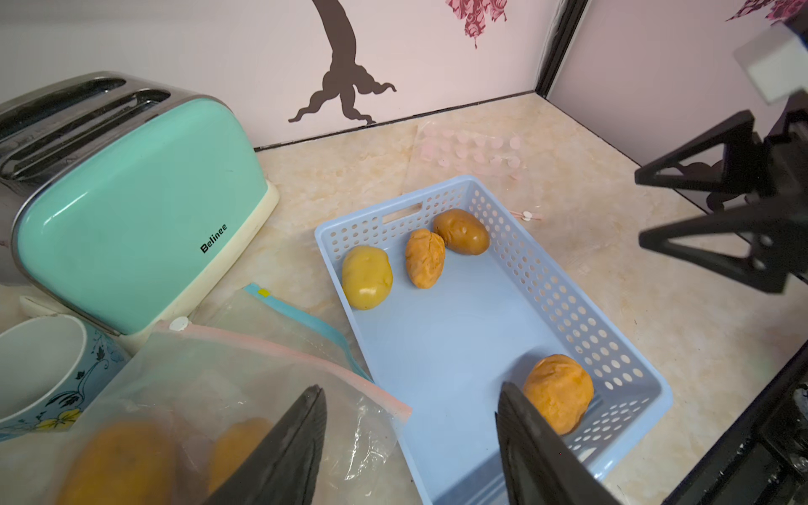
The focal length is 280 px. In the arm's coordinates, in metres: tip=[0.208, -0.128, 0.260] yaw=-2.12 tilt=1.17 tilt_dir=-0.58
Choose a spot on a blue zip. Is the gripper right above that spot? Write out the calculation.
Blue zip: pixel (302, 319)
Spot straight below the gripper: (394, 464)
Error right in the picture ≈ -0.120 m
Error up in the picture ≈ 0.139 m
Picture right, in the arm's axes = (cos(yaw), sin(yaw)) = (cos(-2.12), sin(-2.12)) = (-0.522, -0.853)
Picture up, in the arm's axes = (-sin(yaw), cos(yaw)) = (0.853, -0.522)
Move = error right × picture right + error up × picture up = -0.120 × (-0.522, -0.853) + 0.139 × (0.853, -0.522) = (0.181, 0.030) m
Target = tip + move = (0.208, -0.128) + (0.181, 0.030) = (0.389, -0.098) m
Length of the move = √(0.181² + 0.030²) = 0.183 m
Lined up (within 0.02 m)? 0.183 ≥ 0.02, so no
